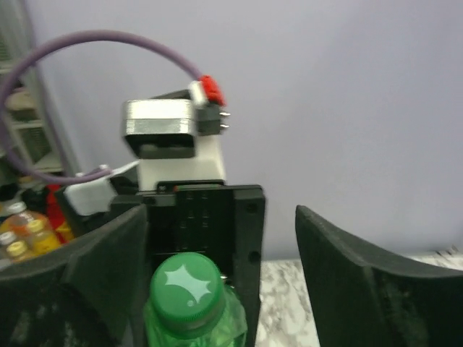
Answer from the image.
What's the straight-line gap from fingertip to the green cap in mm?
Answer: 49 millimetres
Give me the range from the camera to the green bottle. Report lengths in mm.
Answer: 105 millimetres
